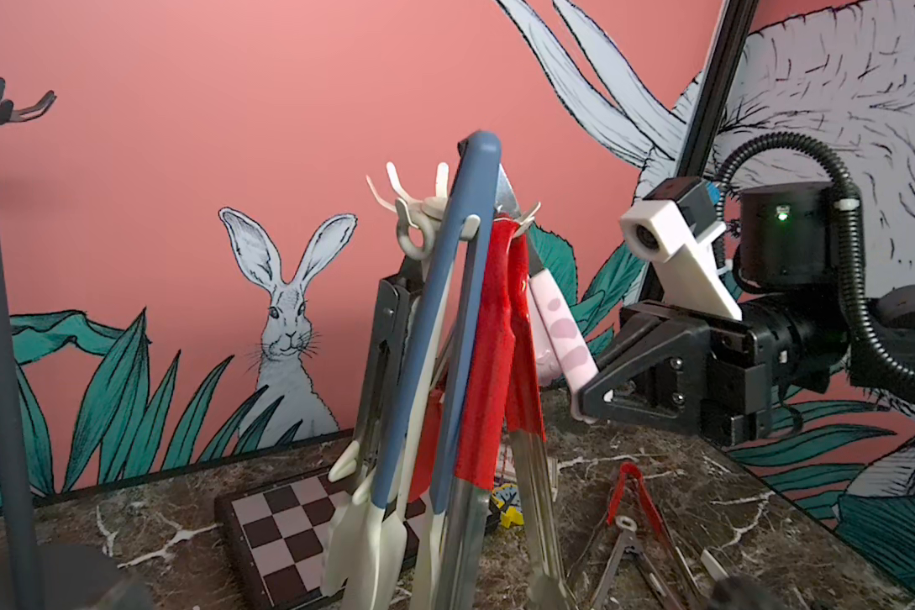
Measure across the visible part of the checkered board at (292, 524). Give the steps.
True size ≈ 13.9 cm
Opposite edges: (280, 480), (316, 607)
Size in pixels = √((316 - 280)² + (607 - 480)²) = 132 px
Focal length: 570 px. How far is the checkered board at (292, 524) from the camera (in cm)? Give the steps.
Distance from the camera = focal length · true size / size in pixels = 570 · 13.9 / 132 = 60.0 cm
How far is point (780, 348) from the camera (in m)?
0.362
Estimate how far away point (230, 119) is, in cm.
58.7
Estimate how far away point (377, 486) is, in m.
0.289
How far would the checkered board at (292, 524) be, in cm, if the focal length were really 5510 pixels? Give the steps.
Distance from the camera = focal length · true size / size in pixels = 5510 · 13.9 / 132 = 580.2 cm
